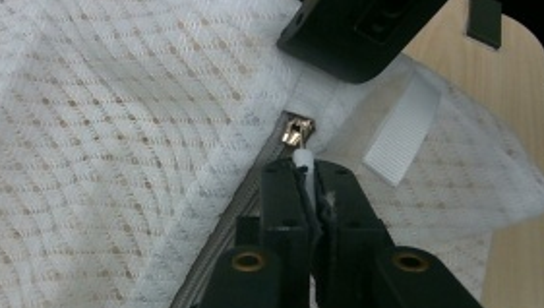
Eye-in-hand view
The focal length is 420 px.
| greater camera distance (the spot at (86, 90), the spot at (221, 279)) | The spot at (86, 90). |
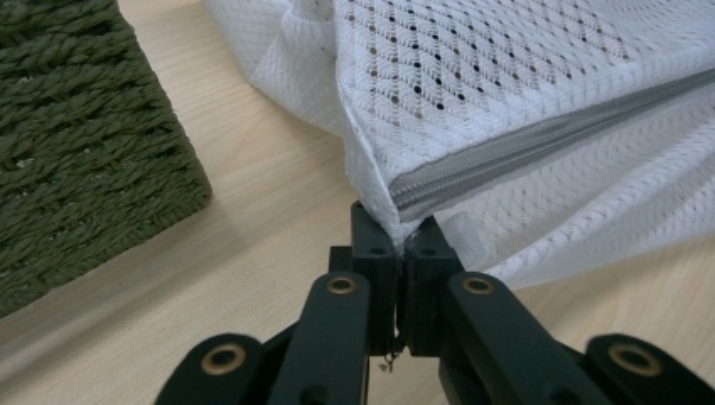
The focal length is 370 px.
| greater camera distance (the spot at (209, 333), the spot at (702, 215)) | The spot at (702, 215). |
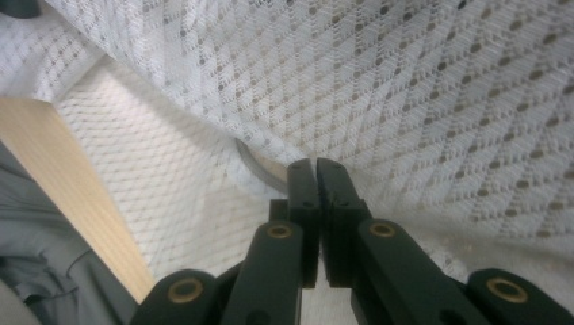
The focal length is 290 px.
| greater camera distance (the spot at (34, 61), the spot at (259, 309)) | The spot at (34, 61). |
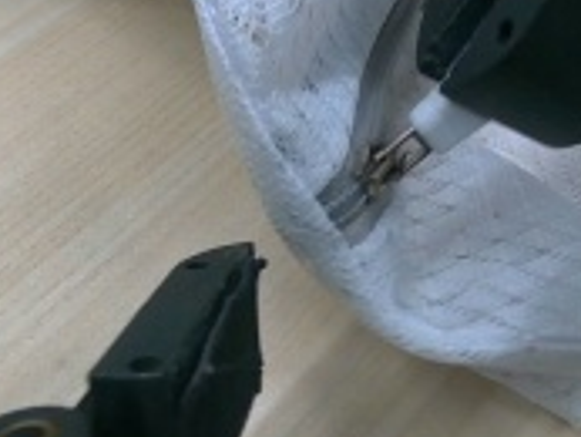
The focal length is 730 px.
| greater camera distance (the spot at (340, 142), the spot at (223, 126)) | The spot at (223, 126). |
